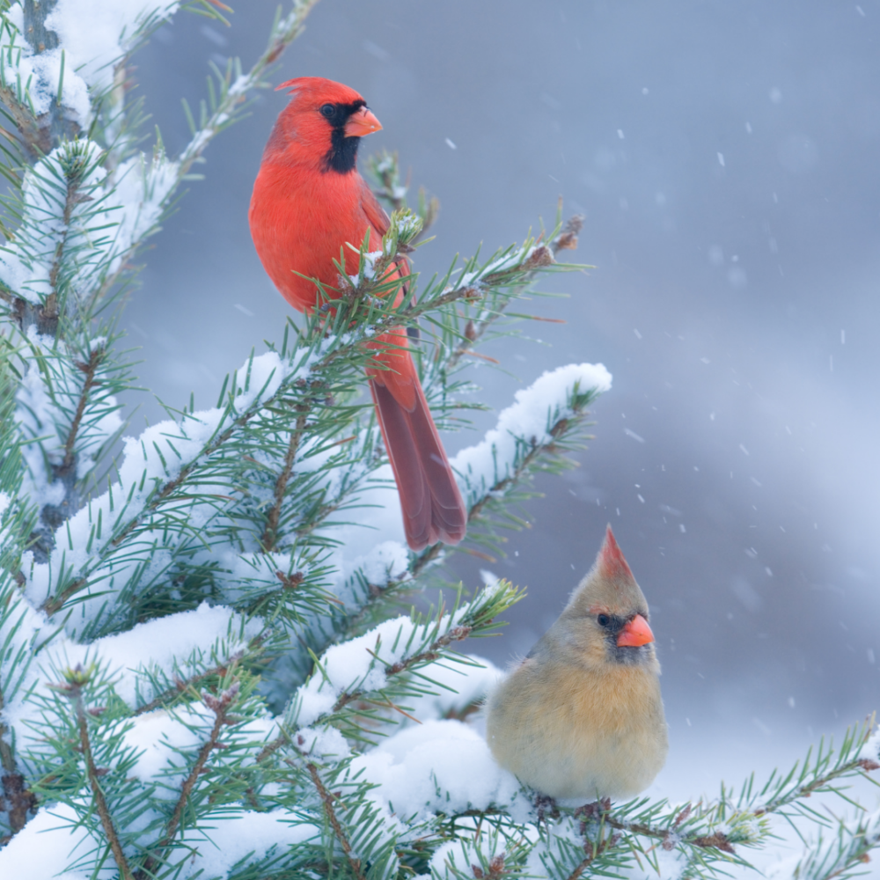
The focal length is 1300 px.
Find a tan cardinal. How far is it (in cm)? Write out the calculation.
Pixel: (587, 695)
Opposite edges: (561, 795), (608, 526)
Apparent span = √((608 − 561)² + (795 − 526)²) = 273 px
Real span ≈ 12.0 cm
Depth = focal length × real span / apparent span = 1300 × 12.0 / 273 = 57.1 cm
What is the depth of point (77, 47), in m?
0.507
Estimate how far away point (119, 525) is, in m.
0.470
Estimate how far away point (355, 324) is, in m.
0.486
